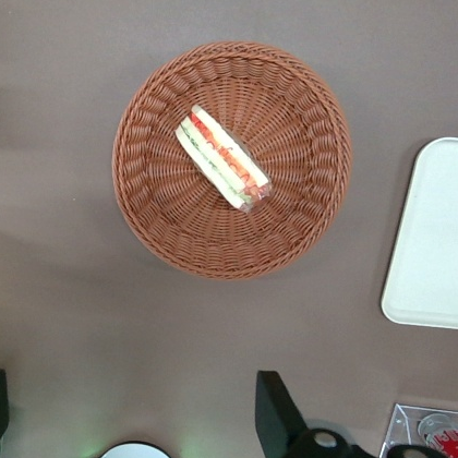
sideways move to the basket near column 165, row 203: right 13 mm
the sandwich side-to-side offset from the fingertips: right 78 mm
the basket forward separation from fingertips along the gripper's pointing direction: 435 mm
